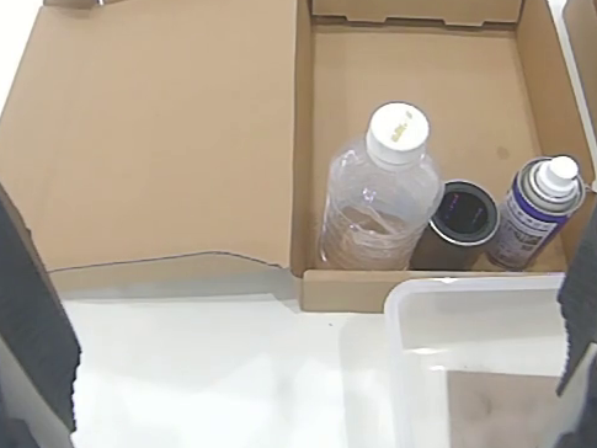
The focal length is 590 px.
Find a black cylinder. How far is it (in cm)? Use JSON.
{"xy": [464, 222], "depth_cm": 41.2}
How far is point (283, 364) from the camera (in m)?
0.413
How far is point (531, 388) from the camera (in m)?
0.403
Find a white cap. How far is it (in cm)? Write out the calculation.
Pixel: (399, 132)
Edge pixels: (389, 168), (405, 103)
Apparent span = sqrt((405 - 389)^2 + (168 - 103)^2) = 67 px
Physical span: about 3.4 cm
Depth = focal length * physical span / apparent span = 590 * 3.4 / 67 = 29.9 cm
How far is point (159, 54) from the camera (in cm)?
52.7
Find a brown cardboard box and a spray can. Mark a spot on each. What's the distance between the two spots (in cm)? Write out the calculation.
Brown cardboard box: at (175, 123), depth: about 47.5 cm
Spray can: at (547, 191), depth: about 37.0 cm
Offset in the image plane: about 26.0 cm
Depth offset = 47.5 - 37.0 = 10.5 cm
Straight-line distance = sqrt(offset in the image plane^2 + depth offset^2) = sqrt(26.0^2 + 10.5^2) = 28.0 cm
